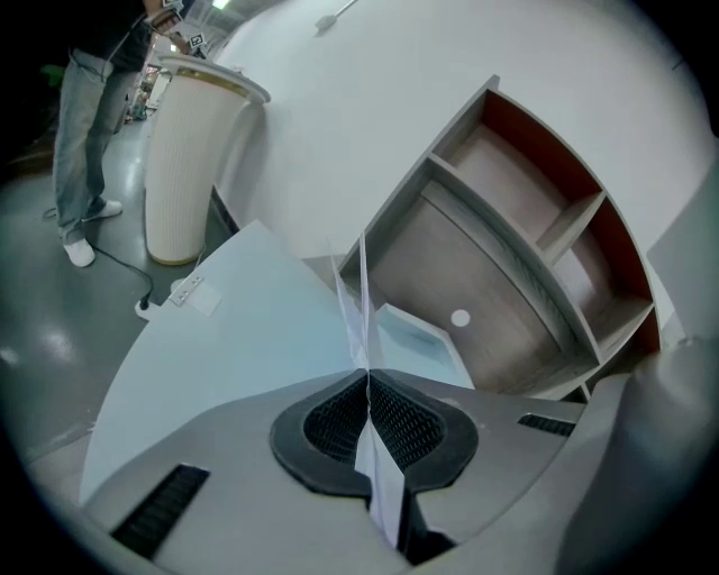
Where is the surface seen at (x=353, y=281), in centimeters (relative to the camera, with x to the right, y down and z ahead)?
(-2.5, -1.8, 44.8)

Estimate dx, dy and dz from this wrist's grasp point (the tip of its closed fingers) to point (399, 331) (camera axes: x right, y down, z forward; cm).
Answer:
(7.9, 5.1, 28.0)

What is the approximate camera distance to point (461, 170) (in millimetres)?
337

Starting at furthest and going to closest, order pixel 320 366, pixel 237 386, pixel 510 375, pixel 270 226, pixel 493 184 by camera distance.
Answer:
pixel 270 226, pixel 510 375, pixel 493 184, pixel 320 366, pixel 237 386

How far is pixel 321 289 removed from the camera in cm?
29.6

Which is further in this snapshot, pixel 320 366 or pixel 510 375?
pixel 510 375

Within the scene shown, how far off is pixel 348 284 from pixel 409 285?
0.566 feet

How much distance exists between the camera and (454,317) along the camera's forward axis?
0.433 metres

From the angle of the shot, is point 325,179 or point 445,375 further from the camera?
point 325,179

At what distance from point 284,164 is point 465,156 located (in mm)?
649

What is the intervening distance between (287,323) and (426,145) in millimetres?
516

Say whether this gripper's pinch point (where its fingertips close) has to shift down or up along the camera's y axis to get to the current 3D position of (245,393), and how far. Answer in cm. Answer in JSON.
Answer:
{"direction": "down", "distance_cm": 2.6}

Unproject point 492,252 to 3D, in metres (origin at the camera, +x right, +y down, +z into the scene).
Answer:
(0.311, -0.086, 0.345)

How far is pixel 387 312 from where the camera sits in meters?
0.359

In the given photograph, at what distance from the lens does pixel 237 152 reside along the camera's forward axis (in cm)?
69.6

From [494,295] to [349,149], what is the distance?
59.7 cm

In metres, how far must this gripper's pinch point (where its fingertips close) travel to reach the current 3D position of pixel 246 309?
0.126

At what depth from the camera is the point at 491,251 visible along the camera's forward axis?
0.346 m

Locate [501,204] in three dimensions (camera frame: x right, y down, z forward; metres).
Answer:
(0.333, -0.200, 0.316)

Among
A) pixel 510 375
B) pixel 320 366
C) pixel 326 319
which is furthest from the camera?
pixel 510 375

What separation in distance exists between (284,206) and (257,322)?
63.0 centimetres

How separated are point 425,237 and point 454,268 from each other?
11.1cm

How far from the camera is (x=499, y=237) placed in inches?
12.78

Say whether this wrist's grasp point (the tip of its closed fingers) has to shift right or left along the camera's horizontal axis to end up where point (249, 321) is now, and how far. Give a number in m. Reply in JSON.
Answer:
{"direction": "left", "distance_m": 0.112}

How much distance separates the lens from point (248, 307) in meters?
0.145

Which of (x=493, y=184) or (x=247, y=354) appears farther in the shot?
(x=493, y=184)

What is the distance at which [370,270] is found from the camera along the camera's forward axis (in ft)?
1.671
